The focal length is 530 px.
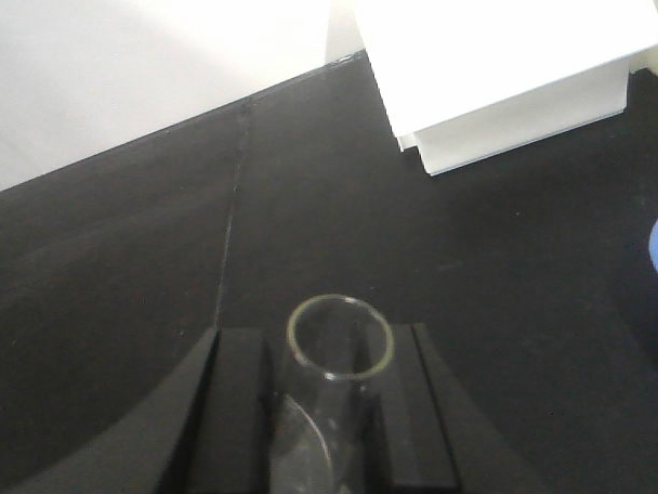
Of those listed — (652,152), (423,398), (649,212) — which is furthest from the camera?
(652,152)

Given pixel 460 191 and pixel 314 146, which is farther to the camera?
pixel 314 146

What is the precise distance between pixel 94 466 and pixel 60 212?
2.001 feet

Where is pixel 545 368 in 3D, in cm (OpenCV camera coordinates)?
(10.0, 5.6, 25.3)

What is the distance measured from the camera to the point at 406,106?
1.099 ft

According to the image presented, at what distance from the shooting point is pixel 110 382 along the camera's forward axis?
0.362 metres

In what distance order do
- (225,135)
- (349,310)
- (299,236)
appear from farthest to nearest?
(225,135) → (299,236) → (349,310)

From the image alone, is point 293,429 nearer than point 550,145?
Yes

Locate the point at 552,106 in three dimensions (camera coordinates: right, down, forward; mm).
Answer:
(139, -88, 337)

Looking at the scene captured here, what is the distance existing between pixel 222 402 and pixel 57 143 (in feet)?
2.120

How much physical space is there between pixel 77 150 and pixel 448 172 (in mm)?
471

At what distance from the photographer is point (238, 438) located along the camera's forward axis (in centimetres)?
7.8

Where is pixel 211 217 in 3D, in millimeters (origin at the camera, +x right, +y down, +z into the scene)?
(-104, -26, 471)

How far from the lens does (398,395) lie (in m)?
0.088

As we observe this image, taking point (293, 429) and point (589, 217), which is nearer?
point (293, 429)

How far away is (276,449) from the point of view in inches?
3.78

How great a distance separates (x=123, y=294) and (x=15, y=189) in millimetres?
350

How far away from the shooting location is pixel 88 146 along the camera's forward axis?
0.639 m

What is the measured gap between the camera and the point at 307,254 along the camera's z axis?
0.382 m

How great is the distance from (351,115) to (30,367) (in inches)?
13.64

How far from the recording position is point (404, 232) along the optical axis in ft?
1.177

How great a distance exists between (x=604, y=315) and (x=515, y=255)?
0.199ft

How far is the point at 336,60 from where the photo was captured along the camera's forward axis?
58.8 cm
